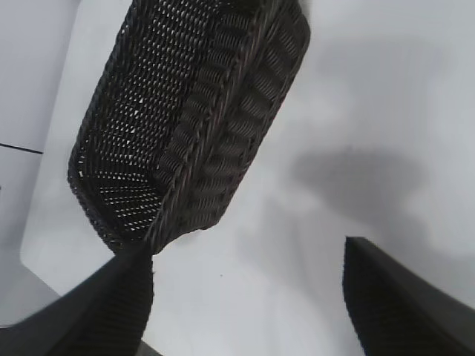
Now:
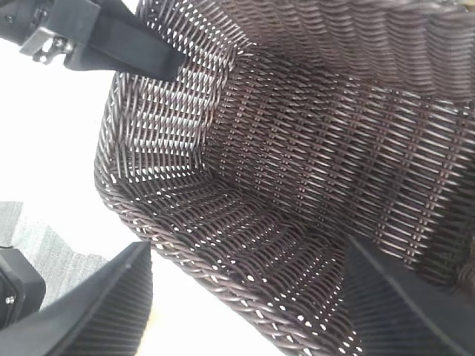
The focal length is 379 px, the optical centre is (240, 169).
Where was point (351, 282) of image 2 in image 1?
on the gripper
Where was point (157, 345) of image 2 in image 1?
out of view
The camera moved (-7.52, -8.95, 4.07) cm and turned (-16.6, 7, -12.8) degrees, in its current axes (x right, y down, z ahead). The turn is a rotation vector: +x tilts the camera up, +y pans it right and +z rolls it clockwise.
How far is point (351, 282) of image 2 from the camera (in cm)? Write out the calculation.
Same point in image 1: it moves with the camera, so can't triangulate
Depth by eye: about 11.3 cm
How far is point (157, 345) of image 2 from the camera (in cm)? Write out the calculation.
Same point in image 1: out of view, so can't triangulate
Depth by eye: about 37.5 cm
